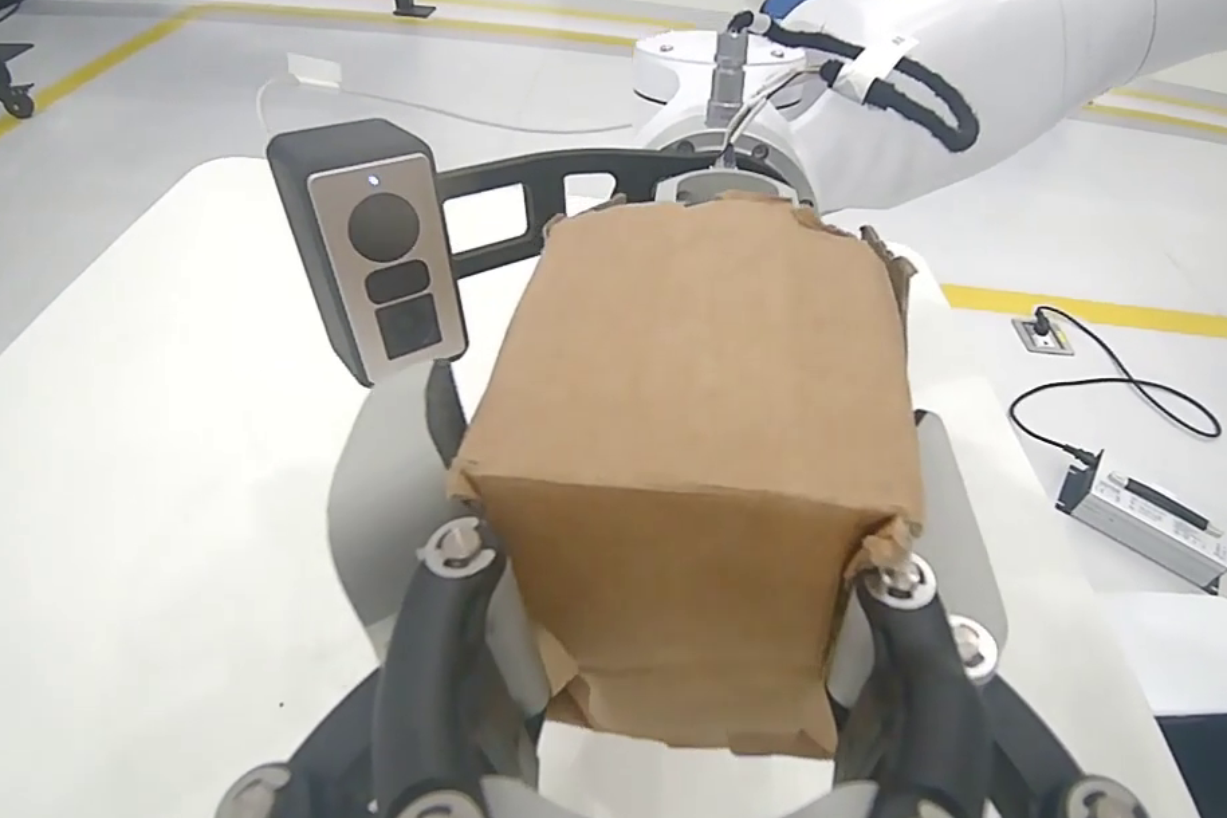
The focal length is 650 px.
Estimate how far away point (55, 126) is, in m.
1.672
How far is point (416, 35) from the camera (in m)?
2.381
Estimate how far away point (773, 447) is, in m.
0.095
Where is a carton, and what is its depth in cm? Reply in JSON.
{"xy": [688, 451], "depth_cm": 9.4}
